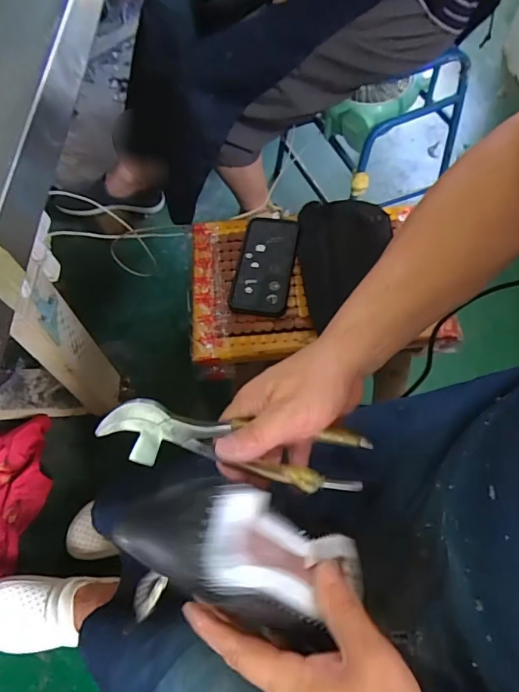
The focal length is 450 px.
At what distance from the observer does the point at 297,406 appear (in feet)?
0.998

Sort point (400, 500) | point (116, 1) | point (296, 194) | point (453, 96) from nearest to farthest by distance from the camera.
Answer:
point (400, 500), point (453, 96), point (296, 194), point (116, 1)

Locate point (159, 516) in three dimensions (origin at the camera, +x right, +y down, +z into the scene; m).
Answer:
(-0.059, 0.100, 0.264)

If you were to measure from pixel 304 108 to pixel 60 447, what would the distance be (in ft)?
2.945

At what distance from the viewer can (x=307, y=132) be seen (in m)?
1.247

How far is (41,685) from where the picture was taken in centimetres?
82.2

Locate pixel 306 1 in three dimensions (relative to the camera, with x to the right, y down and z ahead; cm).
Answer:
(8.6, -62.5, 81.9)

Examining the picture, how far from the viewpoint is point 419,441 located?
41.3cm

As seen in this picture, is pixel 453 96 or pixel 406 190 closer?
pixel 453 96

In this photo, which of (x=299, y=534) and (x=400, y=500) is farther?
(x=400, y=500)

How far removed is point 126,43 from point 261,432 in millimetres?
1782

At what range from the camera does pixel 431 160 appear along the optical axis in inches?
62.87

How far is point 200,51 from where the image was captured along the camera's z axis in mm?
787

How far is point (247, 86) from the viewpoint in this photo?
2.768ft

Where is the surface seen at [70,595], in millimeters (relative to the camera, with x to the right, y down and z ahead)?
(-321, 424, 768)

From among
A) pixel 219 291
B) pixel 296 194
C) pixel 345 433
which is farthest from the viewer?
pixel 296 194

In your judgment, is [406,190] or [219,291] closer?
[219,291]

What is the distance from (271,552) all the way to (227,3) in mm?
905

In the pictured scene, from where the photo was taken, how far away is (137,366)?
113.6 cm

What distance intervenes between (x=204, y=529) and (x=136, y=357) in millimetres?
948

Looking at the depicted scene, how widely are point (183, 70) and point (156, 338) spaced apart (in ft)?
1.966

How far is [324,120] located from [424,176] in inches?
21.27

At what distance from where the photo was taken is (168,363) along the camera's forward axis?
44.69 inches
